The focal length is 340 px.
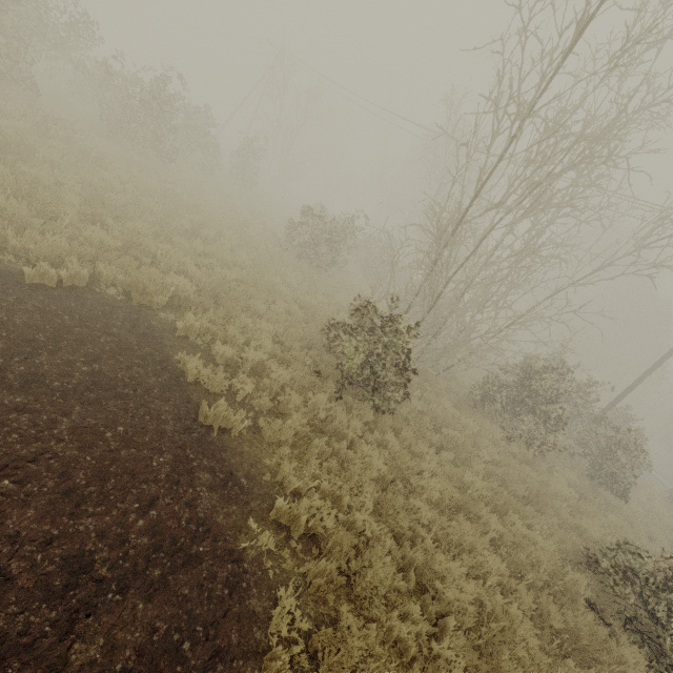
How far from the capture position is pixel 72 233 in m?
7.13

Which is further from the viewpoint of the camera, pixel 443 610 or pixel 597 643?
pixel 597 643

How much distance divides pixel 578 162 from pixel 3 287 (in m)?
11.0

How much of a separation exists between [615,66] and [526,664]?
28.8 feet

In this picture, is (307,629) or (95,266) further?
(95,266)

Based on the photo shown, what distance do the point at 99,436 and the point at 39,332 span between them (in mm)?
2078

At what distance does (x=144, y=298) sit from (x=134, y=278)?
1.77ft

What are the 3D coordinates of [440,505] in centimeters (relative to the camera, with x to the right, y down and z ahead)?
(195, 317, 632)

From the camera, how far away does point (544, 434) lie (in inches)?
445

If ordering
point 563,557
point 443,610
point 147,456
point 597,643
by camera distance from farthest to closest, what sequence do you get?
point 563,557 > point 597,643 > point 443,610 > point 147,456

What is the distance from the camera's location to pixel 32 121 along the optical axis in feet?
37.1

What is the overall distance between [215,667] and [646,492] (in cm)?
2113

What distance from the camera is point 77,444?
3.95 meters

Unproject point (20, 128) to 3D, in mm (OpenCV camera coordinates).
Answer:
(-9156, -6018, 9750)

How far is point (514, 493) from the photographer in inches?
340

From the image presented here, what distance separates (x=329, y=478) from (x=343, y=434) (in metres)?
1.40

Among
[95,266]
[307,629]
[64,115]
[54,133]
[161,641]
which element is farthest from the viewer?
[64,115]

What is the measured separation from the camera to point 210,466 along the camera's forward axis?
15.5ft

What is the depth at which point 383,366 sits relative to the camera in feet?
26.9

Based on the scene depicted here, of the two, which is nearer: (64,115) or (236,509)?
(236,509)

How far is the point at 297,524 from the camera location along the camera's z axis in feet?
14.8
